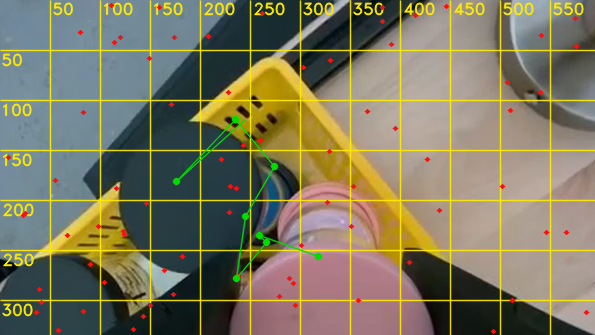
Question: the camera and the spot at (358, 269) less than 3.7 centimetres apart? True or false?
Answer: False

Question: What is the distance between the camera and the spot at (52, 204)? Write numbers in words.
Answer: One hundred twenty centimetres

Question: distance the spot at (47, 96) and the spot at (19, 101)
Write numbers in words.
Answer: Ten centimetres

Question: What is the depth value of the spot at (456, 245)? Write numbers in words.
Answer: Twenty centimetres

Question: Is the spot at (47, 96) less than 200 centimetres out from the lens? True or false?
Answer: True

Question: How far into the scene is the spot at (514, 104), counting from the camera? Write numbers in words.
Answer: Twenty-one centimetres

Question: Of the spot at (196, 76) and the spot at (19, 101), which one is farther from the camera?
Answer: The spot at (19, 101)

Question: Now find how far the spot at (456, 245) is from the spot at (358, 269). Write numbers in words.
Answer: Fourteen centimetres

